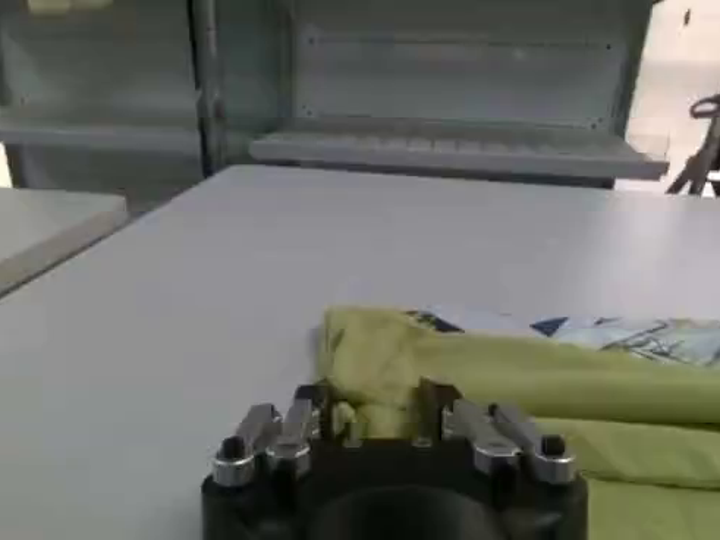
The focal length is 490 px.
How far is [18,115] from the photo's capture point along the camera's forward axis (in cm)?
138.5

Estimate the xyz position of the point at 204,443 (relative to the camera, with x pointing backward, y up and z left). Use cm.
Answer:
(-20.7, -7.5, 6.7)

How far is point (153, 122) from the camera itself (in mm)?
1285

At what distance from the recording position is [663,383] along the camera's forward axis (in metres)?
0.215

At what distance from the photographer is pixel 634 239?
0.442 meters

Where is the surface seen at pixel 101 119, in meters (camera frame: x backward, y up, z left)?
(-1.320, 0.416, 0.714)

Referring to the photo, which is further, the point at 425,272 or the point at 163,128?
the point at 163,128

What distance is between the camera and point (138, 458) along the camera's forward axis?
19.8cm

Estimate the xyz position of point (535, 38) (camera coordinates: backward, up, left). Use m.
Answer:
(-1.273, 0.602, -0.458)

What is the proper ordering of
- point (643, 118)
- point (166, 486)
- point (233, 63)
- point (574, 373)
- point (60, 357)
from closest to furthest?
point (166, 486)
point (574, 373)
point (60, 357)
point (233, 63)
point (643, 118)

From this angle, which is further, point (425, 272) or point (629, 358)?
point (425, 272)

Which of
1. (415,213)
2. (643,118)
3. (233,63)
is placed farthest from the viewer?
(643,118)

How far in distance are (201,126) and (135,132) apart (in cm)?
27.4

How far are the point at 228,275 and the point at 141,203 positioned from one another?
1.418 metres

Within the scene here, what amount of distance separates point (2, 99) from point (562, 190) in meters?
1.750

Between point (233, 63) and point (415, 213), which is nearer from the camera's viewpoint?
point (415, 213)

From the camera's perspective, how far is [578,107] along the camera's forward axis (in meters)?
1.322

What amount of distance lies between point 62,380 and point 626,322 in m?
0.312

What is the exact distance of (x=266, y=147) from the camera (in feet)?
3.676

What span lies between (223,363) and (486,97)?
4.187ft

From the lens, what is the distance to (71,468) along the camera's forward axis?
0.191 meters

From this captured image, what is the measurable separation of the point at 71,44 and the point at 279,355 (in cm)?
162.3

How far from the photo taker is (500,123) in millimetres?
1360
